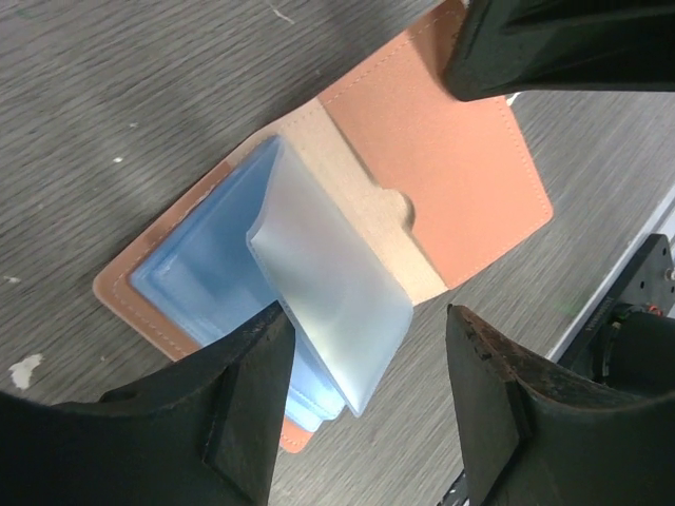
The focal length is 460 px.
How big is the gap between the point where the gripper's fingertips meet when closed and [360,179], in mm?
51

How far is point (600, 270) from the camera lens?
0.997 ft

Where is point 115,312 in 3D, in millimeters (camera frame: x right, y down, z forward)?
(-70, 19, 150)

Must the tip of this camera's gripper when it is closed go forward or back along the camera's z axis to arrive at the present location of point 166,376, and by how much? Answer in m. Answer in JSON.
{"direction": "back", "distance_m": 0.062}

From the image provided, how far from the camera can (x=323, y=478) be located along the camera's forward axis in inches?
7.89

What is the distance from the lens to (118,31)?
0.465ft

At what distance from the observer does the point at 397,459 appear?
22.2 cm

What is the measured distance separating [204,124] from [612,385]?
0.959ft

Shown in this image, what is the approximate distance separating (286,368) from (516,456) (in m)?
0.078

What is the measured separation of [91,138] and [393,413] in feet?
0.551

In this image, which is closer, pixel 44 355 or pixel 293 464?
pixel 44 355

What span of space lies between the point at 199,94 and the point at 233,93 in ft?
0.038

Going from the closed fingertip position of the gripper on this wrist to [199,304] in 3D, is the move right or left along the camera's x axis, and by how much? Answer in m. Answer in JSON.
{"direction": "left", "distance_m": 0.055}

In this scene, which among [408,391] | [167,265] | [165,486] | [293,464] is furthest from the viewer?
[408,391]

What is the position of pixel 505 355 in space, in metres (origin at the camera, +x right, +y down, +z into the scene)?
(0.035, 0.022, 0.093)

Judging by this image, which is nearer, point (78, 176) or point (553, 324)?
point (78, 176)

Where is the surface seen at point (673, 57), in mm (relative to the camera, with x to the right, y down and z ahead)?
(83, -49, 106)

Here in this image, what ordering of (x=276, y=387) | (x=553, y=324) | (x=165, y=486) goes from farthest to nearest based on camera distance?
(x=553, y=324) > (x=276, y=387) > (x=165, y=486)

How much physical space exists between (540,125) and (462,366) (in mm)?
190

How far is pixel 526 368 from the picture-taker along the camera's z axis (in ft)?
0.280

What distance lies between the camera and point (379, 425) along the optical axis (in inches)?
8.40

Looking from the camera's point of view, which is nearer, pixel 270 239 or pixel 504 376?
pixel 504 376

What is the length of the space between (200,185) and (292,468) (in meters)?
0.121

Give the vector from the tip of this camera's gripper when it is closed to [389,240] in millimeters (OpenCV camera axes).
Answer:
(11, -24, 33)

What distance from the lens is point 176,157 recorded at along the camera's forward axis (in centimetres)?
15.4

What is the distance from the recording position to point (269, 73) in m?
0.167

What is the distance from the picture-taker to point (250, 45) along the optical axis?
0.532ft
